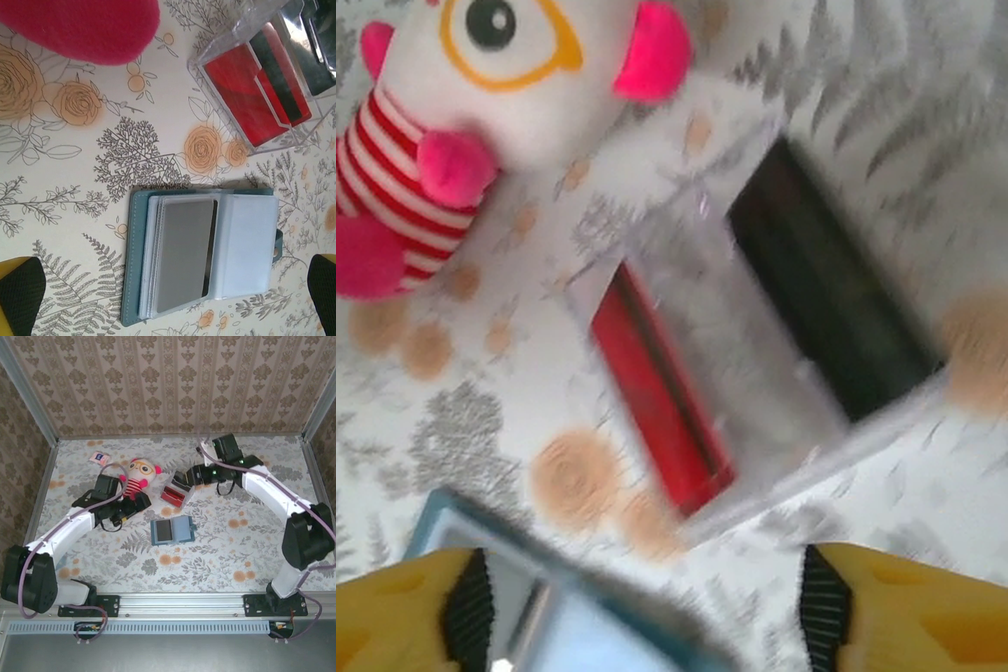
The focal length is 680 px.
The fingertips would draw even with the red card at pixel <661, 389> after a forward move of 144 millimeters.
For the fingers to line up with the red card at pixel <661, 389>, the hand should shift 8 millimeters to the right.
